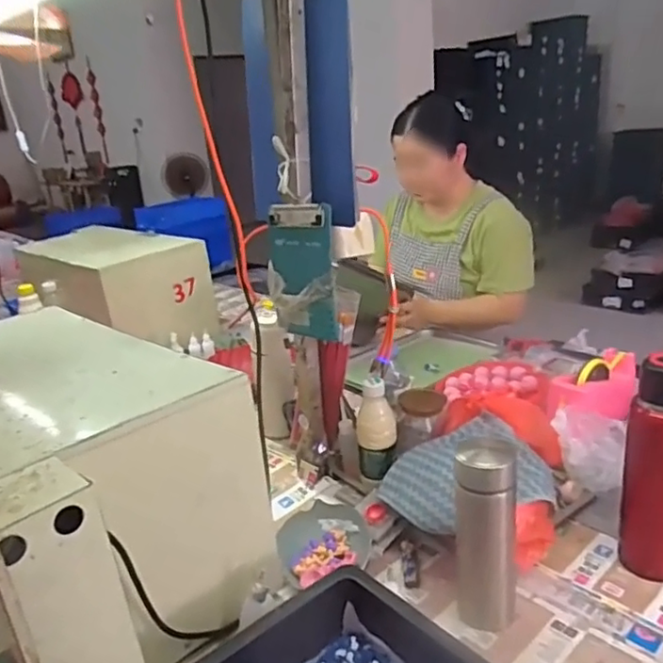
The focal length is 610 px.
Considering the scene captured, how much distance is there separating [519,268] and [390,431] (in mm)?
760

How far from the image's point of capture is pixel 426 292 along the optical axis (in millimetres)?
1601

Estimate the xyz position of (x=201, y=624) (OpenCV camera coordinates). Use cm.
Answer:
(-14.4, 32.5, 68.0)

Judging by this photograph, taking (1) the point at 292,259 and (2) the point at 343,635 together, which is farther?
(1) the point at 292,259

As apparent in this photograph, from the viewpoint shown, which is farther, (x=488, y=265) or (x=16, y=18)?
(x=488, y=265)

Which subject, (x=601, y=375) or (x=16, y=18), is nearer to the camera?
(x=601, y=375)

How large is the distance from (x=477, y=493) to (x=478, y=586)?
122mm

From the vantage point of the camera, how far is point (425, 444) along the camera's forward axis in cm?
90.5

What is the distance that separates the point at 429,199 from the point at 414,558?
96.9 centimetres

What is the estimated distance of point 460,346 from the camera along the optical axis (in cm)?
141.1

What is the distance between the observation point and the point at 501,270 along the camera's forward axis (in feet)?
4.931

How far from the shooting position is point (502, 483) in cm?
62.7

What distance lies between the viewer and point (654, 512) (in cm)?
71.3

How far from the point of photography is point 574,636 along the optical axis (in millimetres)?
668

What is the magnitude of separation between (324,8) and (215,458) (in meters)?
0.545

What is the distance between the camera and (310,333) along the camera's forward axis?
2.907ft

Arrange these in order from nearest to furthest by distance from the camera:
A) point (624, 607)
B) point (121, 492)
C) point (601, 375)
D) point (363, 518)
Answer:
point (121, 492) < point (624, 607) < point (363, 518) < point (601, 375)

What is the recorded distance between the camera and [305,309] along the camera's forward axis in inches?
33.37

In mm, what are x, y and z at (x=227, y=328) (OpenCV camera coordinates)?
(-291, -9, 1720)

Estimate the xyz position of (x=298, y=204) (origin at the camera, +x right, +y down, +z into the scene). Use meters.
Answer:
(-0.045, -0.170, 0.825)

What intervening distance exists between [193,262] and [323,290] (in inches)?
32.51

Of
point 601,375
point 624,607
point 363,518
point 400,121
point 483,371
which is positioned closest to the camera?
point 624,607

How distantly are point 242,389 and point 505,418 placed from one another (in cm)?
44.8
